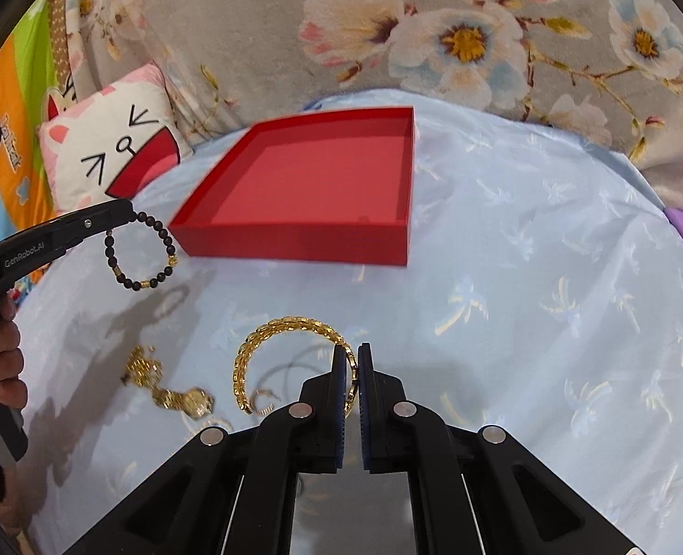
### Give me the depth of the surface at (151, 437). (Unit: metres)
0.15 m

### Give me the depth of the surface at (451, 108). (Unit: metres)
0.35 m

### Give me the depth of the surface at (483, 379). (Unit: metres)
0.16 m

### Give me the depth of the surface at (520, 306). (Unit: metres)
0.19 m

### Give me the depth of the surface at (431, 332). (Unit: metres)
0.19 m

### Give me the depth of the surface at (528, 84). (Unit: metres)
0.29 m

